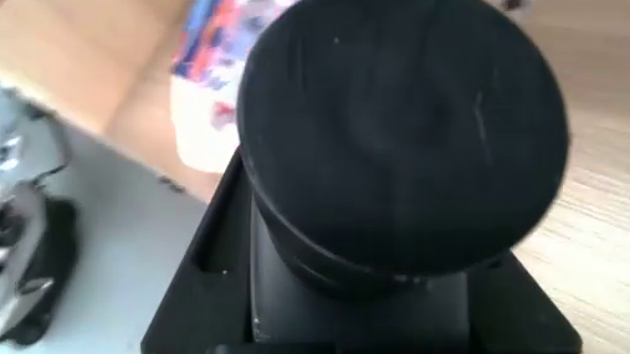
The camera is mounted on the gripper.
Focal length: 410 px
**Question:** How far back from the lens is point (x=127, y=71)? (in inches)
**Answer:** ~29.8 in

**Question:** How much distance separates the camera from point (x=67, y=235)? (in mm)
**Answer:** ~1668 mm

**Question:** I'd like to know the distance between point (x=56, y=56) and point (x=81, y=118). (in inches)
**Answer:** ~4.7 in

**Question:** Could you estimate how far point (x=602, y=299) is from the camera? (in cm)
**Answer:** ~35.4 cm

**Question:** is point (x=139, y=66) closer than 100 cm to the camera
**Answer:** yes

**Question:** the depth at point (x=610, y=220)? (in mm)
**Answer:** ~371 mm

